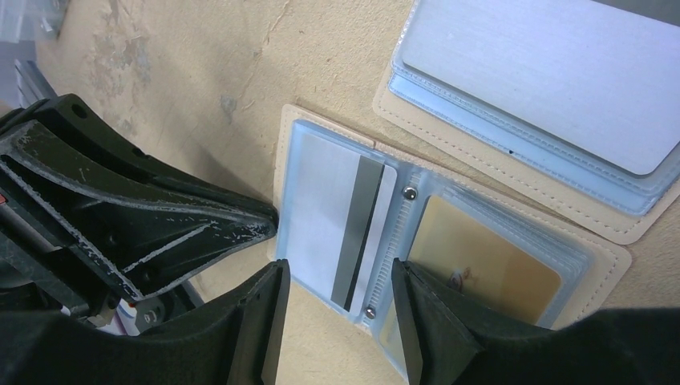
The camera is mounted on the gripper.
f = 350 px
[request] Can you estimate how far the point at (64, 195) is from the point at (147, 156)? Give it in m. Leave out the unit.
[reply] 0.045
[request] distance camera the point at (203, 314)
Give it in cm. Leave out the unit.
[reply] 8.4
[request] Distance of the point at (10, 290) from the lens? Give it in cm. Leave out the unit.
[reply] 17.4
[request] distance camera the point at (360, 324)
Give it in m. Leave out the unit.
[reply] 0.193
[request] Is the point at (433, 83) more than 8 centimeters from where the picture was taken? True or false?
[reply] True
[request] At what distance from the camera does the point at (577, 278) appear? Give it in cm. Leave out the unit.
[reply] 12.2
